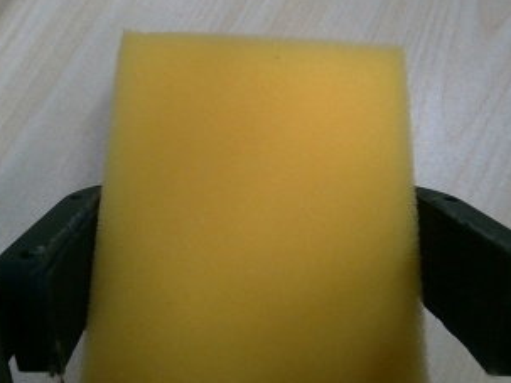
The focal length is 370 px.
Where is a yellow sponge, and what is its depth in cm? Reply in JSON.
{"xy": [255, 274], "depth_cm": 7.1}
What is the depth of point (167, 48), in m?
0.081
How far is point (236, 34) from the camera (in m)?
0.122
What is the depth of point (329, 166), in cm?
7.7
